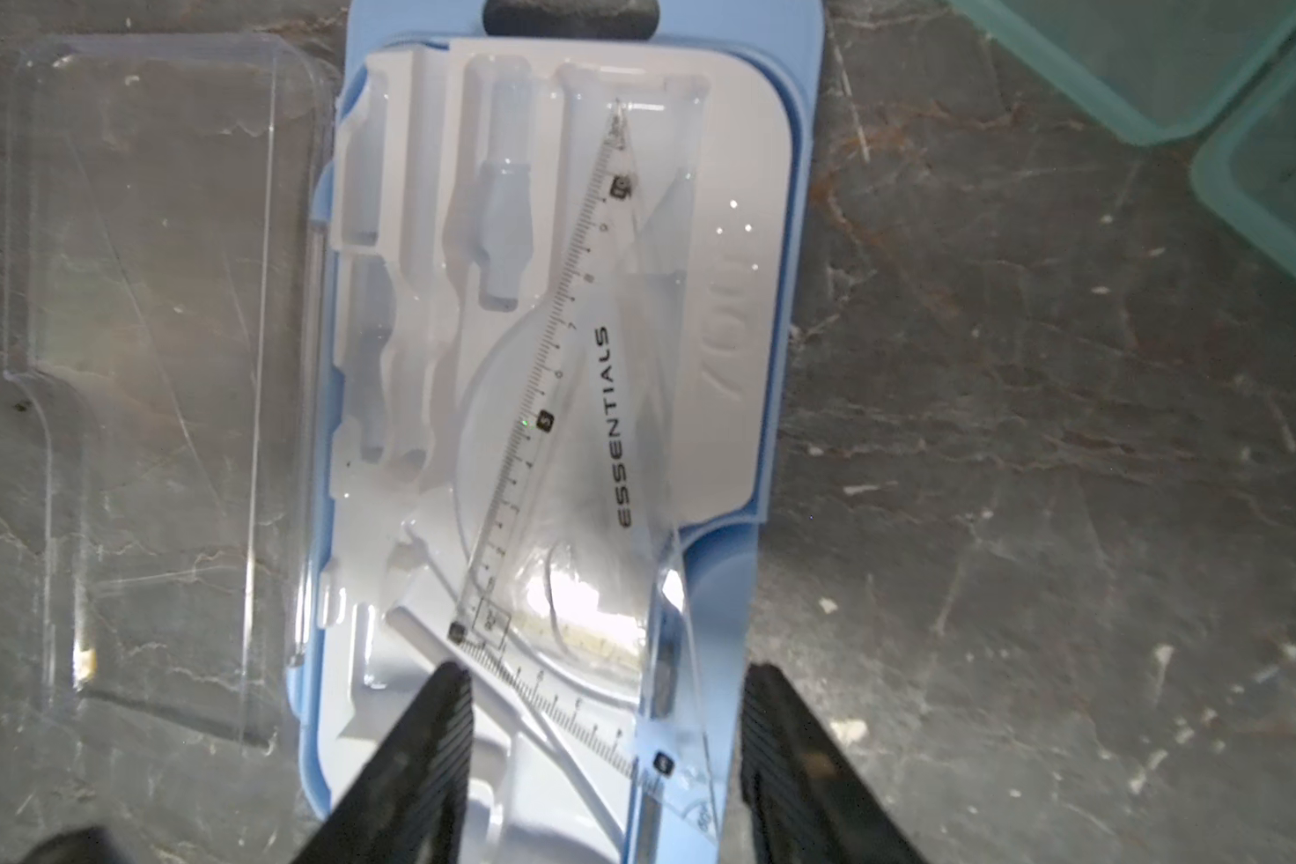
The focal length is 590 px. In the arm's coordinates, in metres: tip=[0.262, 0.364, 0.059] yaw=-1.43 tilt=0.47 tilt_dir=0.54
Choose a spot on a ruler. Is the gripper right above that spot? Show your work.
Ruler: pixel (619, 719)
Spot straight below the gripper: (644, 607)
Gap right in the image ≈ -0.005 m
Gap up in the image ≈ -0.023 m
Image right, in the arm's axes = (cos(yaw), sin(yaw)) = (cos(-1.43), sin(-1.43)) = (0.140, -0.990)
Image up, in the arm's axes = (-sin(yaw), cos(yaw)) = (0.990, 0.140)
Move = gap right × image right + gap up × image up = -0.005 × (0.140, -0.990) + (-0.023) × (0.990, 0.140) = (-0.023, 0.002) m
New position = tip + move = (0.262, 0.364) + (-0.023, 0.002) = (0.239, 0.366) m
Distance to move = √((-0.023)² + 0.002²) = 0.023 m
Lined up (within 0.02 m)? 0.023 ≥ 0.02, so no
